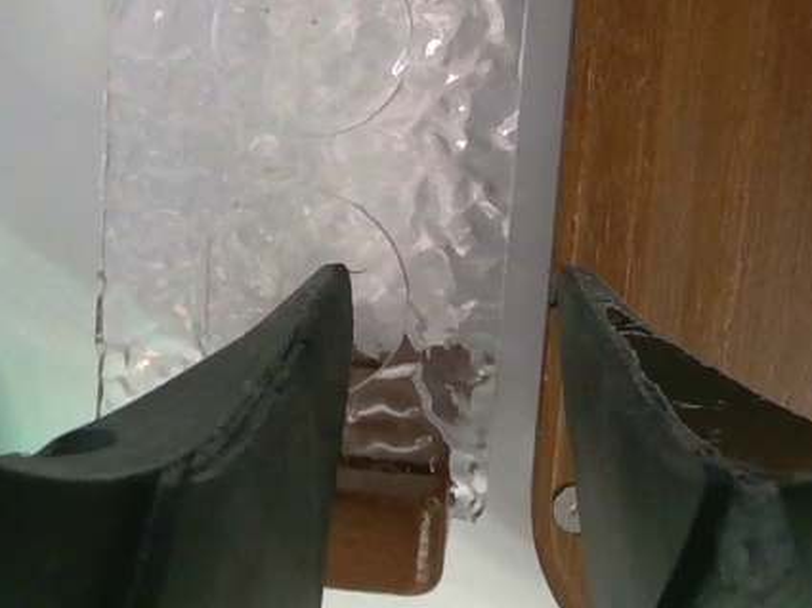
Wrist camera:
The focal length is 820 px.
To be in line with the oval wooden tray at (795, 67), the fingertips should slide 7 cm right.
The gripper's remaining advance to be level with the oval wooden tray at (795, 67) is 5 cm.
